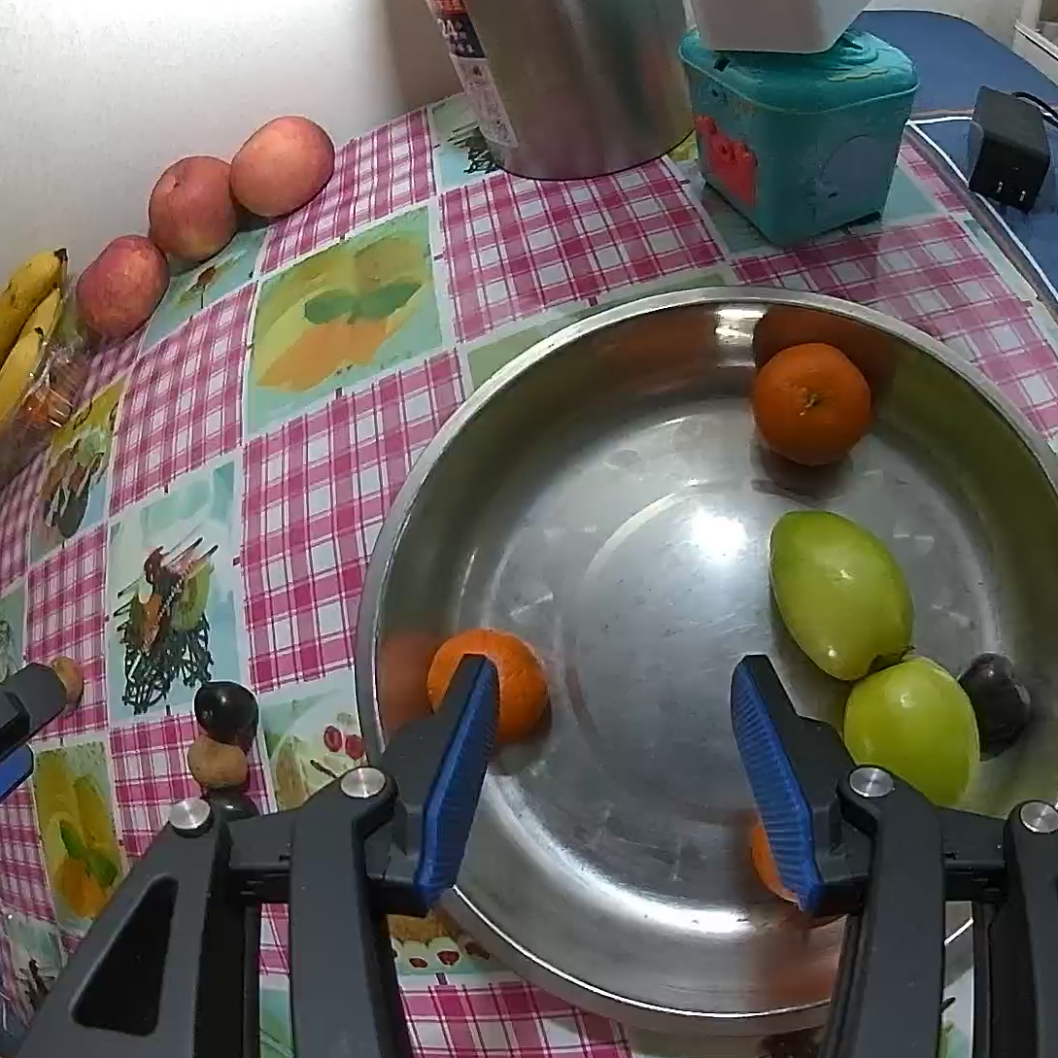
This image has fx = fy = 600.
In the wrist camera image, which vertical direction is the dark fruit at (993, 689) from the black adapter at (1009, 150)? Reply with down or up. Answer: down
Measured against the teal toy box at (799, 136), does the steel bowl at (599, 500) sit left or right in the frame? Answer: left
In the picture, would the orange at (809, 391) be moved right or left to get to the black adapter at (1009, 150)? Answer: right
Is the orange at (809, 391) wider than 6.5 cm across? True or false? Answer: false
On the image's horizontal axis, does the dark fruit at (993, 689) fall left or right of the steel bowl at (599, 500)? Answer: right
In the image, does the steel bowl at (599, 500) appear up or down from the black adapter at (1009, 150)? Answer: down
